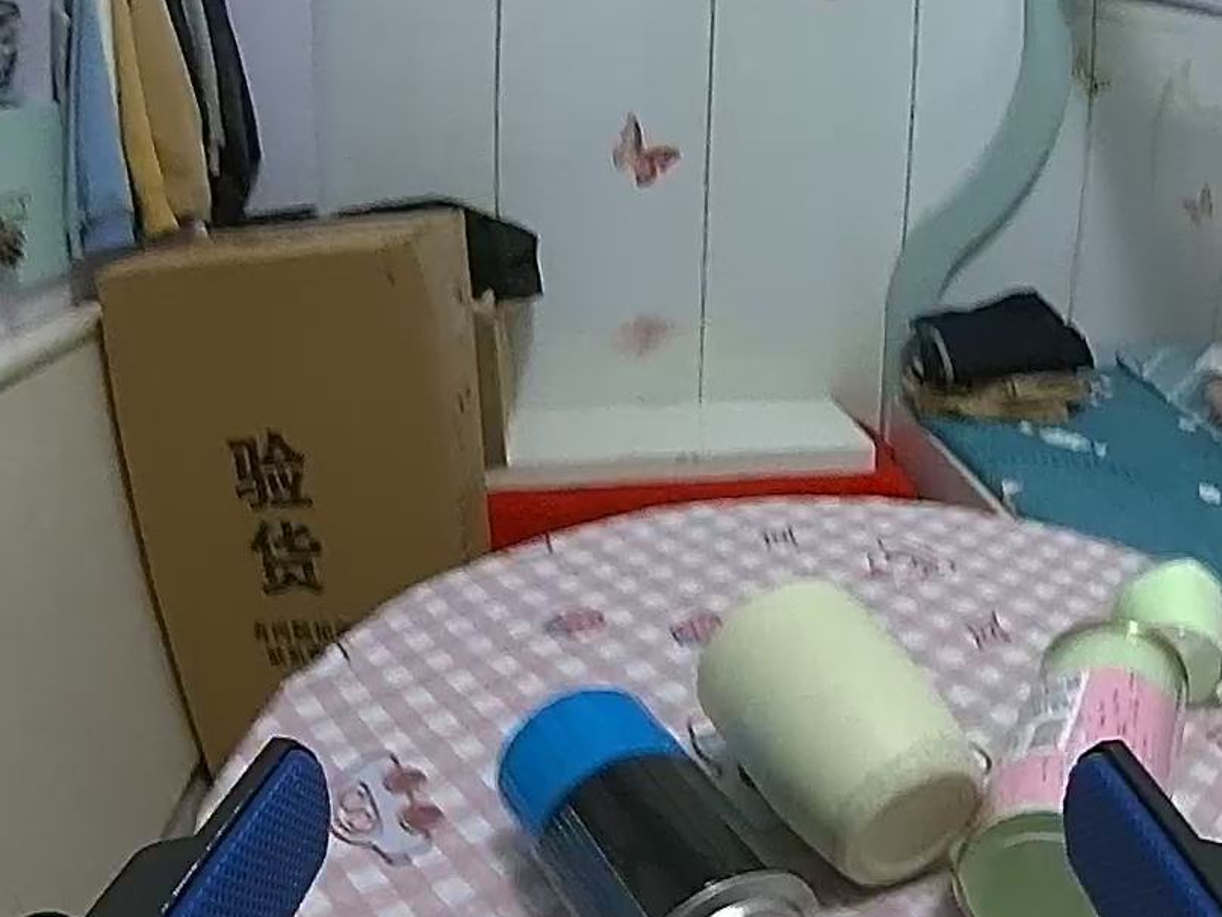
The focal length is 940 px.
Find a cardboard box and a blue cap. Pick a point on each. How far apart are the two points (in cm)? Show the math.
Cardboard box: at (291, 376), depth ≈ 104.1 cm
Blue cap: at (584, 731), depth ≈ 30.3 cm
Gap in the image plane ≈ 49.1 cm
Depth gap = 104.1 - 30.3 = 73.8 cm
Straight-line distance = sqrt(gap in the image plane^2 + depth gap^2) = sqrt(49.1^2 + 73.8^2) = 88.6 cm
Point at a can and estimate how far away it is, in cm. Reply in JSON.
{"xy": [676, 908], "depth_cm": 23.4}
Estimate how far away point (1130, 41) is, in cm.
164.4
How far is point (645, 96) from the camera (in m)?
1.635
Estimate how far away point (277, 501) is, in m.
1.105
